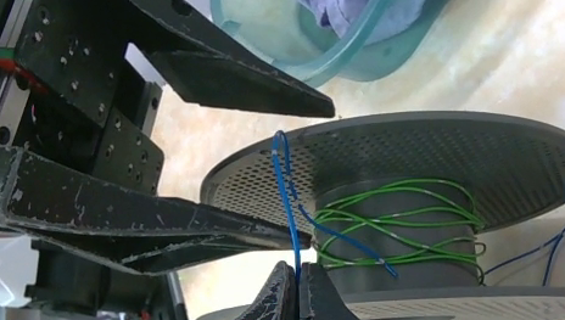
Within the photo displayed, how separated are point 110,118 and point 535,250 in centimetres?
25.2

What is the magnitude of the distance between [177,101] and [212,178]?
0.500 meters

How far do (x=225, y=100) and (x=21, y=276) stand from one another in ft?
1.248

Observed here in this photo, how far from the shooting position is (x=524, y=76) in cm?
34.7

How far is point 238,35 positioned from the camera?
482 millimetres

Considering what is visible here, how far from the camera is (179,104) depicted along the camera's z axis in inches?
28.15

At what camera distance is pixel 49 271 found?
542 mm

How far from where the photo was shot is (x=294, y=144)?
20.7 cm

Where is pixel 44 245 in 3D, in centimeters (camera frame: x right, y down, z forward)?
(-24.2, 8.8, 54.7)

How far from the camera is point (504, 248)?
32.5 cm

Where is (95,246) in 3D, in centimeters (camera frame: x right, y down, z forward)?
(-7.1, 3.3, 20.3)

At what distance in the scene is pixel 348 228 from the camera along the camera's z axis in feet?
0.778

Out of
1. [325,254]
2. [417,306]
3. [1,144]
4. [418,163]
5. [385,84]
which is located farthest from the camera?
[385,84]

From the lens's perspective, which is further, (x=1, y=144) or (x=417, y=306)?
(x=417, y=306)

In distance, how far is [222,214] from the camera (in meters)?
0.203

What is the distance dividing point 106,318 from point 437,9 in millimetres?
521

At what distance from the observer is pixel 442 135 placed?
19.8cm

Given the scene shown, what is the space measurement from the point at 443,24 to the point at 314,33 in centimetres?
14.6

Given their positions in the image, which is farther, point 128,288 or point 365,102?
point 128,288

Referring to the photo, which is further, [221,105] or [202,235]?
[221,105]

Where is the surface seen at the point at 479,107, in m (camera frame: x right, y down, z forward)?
(0.139, -0.037, 0.367)

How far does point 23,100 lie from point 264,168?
0.312 ft

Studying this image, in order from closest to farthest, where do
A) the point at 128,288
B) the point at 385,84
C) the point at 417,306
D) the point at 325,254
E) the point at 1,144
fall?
the point at 1,144, the point at 417,306, the point at 325,254, the point at 385,84, the point at 128,288
